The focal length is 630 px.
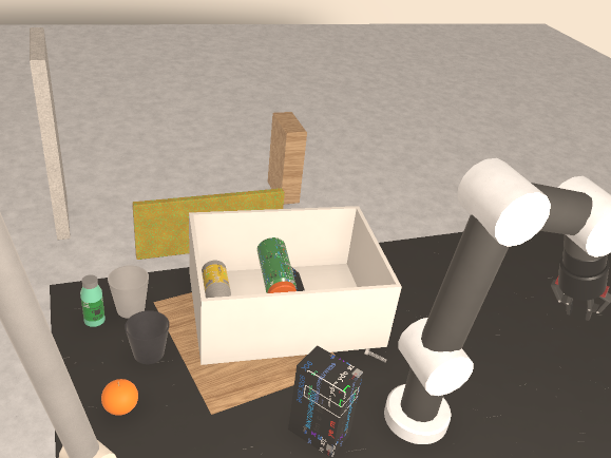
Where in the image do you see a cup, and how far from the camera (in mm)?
(129, 298), 1317 mm

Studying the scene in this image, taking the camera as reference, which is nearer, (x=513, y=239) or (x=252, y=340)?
(x=513, y=239)

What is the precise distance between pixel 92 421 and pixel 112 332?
0.743 feet

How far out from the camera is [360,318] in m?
1.297

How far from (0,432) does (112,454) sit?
1290 mm

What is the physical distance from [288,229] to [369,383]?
0.416 metres

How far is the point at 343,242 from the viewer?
1.550 m

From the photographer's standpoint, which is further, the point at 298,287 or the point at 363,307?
the point at 298,287

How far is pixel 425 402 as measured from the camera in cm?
113.4

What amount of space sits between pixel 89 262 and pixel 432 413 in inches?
77.25

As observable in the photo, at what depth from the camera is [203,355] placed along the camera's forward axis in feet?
4.125

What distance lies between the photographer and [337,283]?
60.02 inches

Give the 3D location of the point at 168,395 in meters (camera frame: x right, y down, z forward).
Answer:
(-0.262, 0.317, 1.201)

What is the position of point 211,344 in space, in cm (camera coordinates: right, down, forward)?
(-18.6, 22.8, 124.6)

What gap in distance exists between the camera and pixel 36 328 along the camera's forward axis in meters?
0.721

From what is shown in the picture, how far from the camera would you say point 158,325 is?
128.1 centimetres

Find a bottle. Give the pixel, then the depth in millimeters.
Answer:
(215, 280), 1401 millimeters

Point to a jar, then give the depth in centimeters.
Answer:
[275,266], 131.8 centimeters

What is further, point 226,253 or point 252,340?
point 226,253

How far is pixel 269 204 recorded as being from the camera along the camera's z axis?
2.829m
